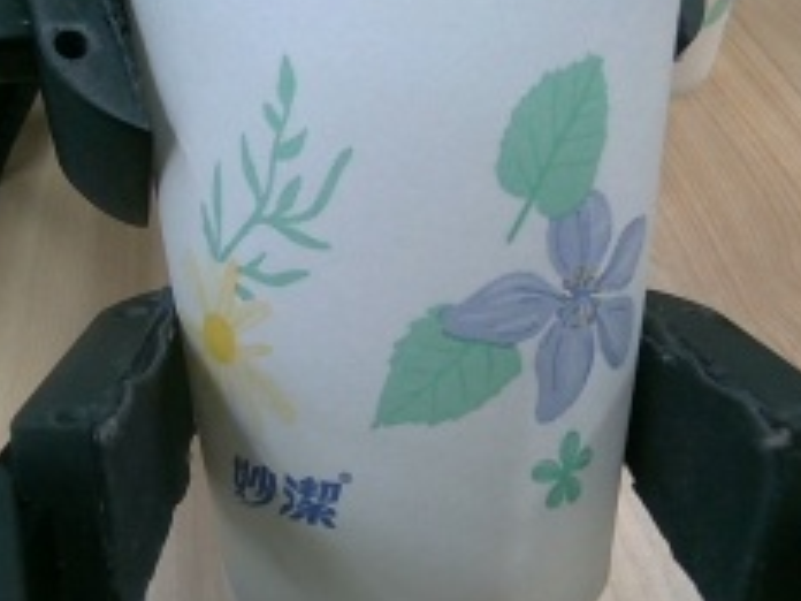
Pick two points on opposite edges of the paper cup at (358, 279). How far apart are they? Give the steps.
Actual size ≈ 5.1 cm
Edges: (174, 279), (643, 279)
Size in pixels = 643 - 174 = 469 px
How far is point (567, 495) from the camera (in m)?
0.084
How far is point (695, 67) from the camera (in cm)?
29.1
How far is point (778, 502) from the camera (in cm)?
6.8
